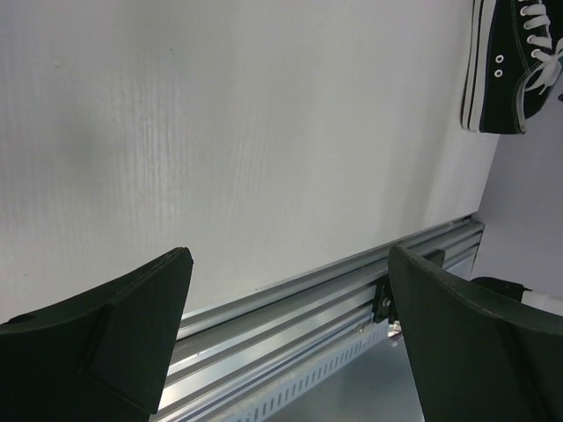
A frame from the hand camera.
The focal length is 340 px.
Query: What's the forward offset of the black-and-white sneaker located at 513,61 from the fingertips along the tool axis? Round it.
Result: 0.34 m.
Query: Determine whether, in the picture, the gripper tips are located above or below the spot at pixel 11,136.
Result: Below.
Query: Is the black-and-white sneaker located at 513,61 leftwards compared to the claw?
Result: No.
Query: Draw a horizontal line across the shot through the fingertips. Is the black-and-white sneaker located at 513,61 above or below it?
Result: Above.
